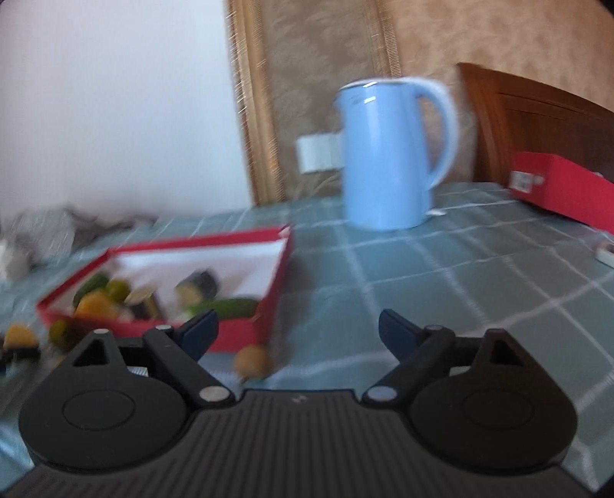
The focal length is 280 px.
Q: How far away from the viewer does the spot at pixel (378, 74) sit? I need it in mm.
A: 620 millimetres
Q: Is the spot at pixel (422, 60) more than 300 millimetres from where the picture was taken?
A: Yes
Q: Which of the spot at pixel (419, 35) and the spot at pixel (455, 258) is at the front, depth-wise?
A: The spot at pixel (455, 258)
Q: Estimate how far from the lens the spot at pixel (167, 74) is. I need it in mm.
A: 662 millimetres
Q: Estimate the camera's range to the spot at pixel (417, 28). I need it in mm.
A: 610 millimetres
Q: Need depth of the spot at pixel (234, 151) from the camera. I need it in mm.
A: 754 millimetres
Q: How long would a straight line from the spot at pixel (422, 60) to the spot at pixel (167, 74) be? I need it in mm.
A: 740 millimetres
